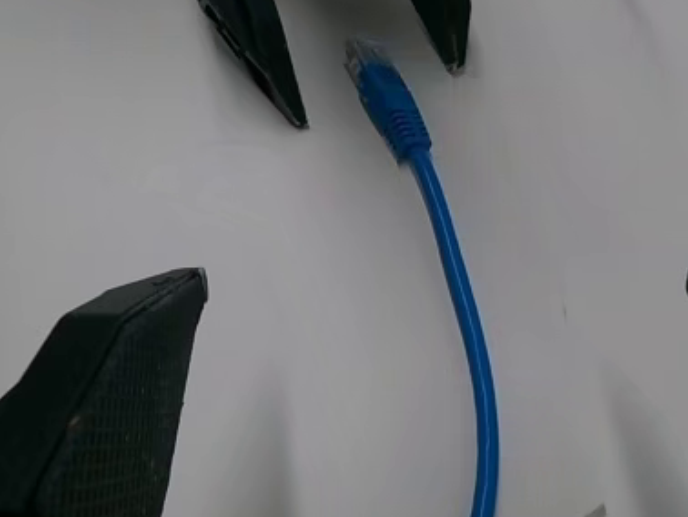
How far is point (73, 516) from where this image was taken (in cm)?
6.4

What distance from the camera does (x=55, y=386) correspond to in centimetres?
6.9

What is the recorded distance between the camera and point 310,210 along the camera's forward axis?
18.6 cm

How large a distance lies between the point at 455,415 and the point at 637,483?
43mm

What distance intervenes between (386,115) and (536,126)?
0.151ft

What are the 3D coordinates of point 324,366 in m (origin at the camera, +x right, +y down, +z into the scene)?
(-0.004, 0.025, 0.167)

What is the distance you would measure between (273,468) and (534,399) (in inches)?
2.43

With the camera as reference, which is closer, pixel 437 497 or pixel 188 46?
pixel 437 497

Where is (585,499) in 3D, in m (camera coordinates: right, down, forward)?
(0.054, 0.054, 0.158)

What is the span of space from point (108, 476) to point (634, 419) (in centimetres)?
13.3

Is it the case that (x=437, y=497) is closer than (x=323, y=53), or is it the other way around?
(x=437, y=497)

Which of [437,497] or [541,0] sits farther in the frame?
[541,0]

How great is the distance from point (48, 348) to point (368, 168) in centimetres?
12.8

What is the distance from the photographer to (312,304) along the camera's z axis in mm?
174

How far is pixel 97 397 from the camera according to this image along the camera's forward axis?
6.9 centimetres

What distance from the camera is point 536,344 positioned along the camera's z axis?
0.173 meters

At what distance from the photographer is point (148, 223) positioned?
18.2cm

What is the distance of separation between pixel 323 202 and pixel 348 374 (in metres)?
0.046

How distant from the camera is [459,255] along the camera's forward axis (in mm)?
177

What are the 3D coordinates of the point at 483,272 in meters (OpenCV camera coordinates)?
(0.036, 0.004, 0.181)

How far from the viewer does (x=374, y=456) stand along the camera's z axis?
0.522ft
